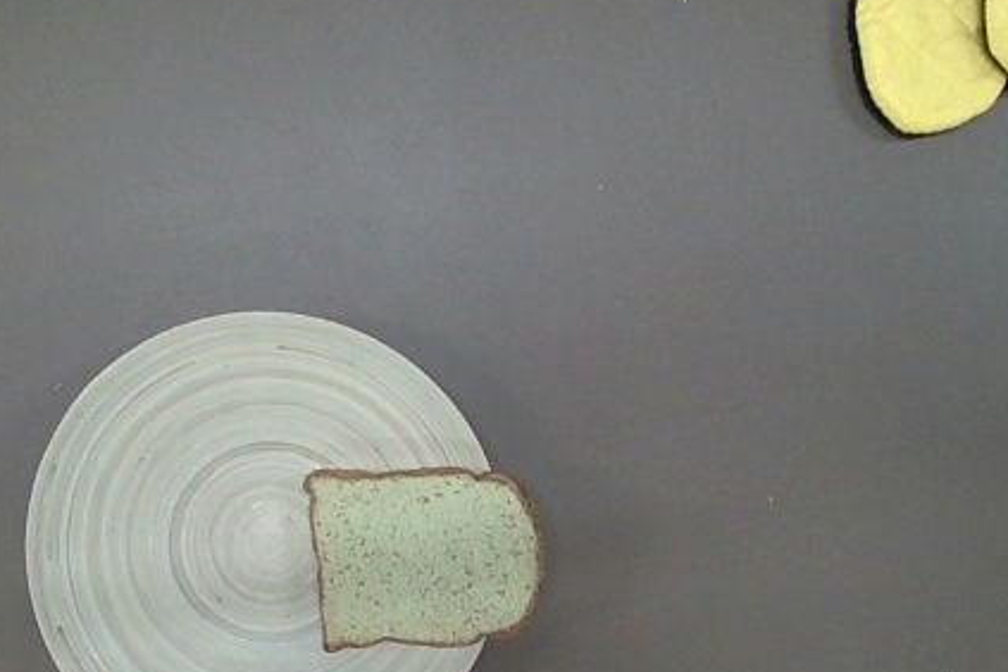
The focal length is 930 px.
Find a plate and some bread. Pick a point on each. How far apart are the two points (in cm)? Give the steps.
Plate: pixel (172, 587), depth ≈ 60.3 cm
Bread: pixel (427, 554), depth ≈ 56.6 cm
Gap across the image ≈ 16.6 cm
Depth gap = 60.3 - 56.6 = 3.7 cm
Total distance = sqrt(gap across the image^2 + depth gap^2) = sqrt(16.6^2 + 3.7^2) = 17.0 cm
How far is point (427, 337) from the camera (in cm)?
60.4
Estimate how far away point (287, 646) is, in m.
0.61
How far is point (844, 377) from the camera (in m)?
0.61
